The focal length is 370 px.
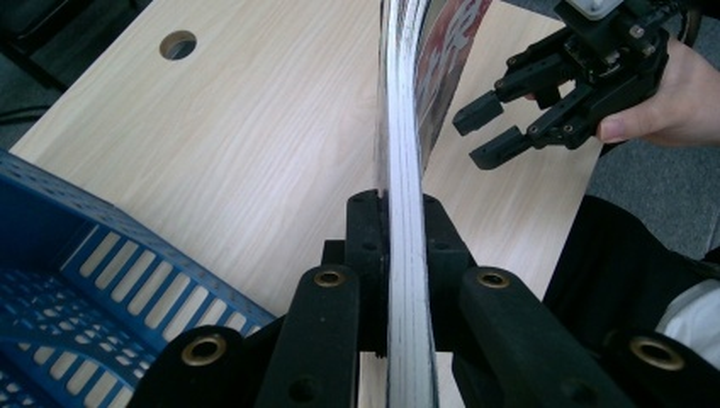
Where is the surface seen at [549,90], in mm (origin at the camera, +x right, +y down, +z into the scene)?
(158, -95, 306)

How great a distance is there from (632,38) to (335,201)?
0.899 ft

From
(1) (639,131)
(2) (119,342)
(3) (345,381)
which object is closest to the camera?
(3) (345,381)

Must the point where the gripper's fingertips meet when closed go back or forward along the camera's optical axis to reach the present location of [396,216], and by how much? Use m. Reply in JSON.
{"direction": "back", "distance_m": 0.034}

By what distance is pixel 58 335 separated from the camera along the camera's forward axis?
25.7cm

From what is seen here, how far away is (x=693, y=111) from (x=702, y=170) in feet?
3.644

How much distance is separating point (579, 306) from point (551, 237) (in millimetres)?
101

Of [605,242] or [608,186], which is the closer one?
[605,242]

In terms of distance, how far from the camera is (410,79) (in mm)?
92

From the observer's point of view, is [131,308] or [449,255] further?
[131,308]

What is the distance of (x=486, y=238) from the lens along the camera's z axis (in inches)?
14.43

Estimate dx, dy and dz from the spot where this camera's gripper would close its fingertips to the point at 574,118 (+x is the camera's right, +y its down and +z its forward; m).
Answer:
(0.138, -0.067, 0.139)

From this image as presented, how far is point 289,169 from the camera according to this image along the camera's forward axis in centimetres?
40.8

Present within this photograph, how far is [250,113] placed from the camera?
1.431 feet

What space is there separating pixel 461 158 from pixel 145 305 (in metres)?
0.357

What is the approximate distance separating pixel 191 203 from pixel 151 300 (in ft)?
0.346

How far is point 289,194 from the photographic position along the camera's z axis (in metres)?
0.397

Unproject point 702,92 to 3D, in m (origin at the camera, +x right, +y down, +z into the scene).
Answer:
(0.224, -0.073, 0.240)

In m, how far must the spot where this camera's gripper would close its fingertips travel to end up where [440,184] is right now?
0.289

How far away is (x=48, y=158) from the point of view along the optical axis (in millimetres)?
432

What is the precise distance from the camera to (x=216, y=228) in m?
0.388

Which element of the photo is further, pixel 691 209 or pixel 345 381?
pixel 691 209

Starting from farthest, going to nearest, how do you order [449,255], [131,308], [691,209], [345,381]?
[691,209], [131,308], [449,255], [345,381]

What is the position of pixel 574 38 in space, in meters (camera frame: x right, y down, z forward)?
(0.156, -0.120, 0.265)

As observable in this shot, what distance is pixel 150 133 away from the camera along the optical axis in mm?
435

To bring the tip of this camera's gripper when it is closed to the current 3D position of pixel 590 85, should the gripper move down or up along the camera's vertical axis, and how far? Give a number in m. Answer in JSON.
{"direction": "up", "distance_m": 0.089}

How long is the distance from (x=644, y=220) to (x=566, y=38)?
99.6cm
